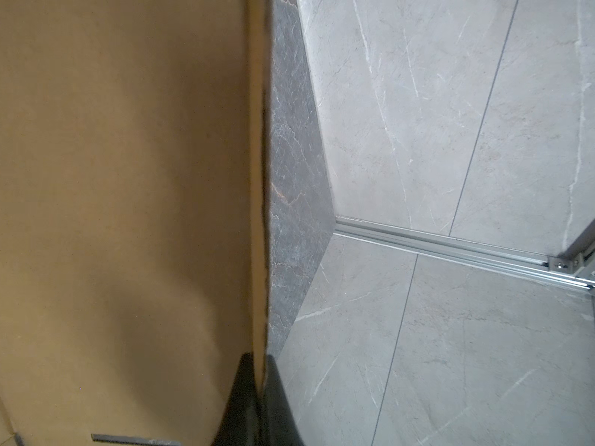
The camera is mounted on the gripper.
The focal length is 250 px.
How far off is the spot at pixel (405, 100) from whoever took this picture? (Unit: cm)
40.4 cm
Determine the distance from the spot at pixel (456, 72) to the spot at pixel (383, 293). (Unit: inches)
15.3 in
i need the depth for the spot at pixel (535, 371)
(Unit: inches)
17.9 in
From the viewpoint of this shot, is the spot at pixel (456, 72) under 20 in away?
Yes
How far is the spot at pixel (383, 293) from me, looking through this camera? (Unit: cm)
56.9 cm
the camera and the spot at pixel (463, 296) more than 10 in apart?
Yes
